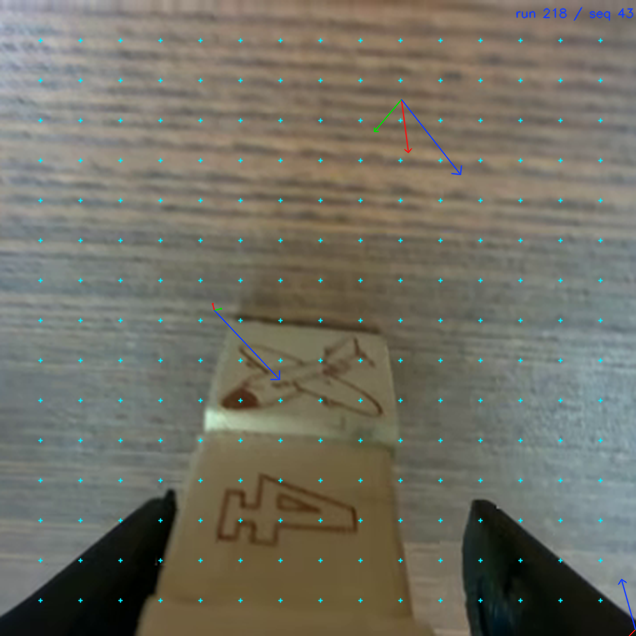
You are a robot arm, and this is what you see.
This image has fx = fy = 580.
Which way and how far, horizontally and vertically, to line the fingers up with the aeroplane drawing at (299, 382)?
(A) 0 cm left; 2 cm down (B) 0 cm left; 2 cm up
(B) 0 cm left; 2 cm up
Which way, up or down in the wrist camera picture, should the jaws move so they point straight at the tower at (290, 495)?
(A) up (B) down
(A) up
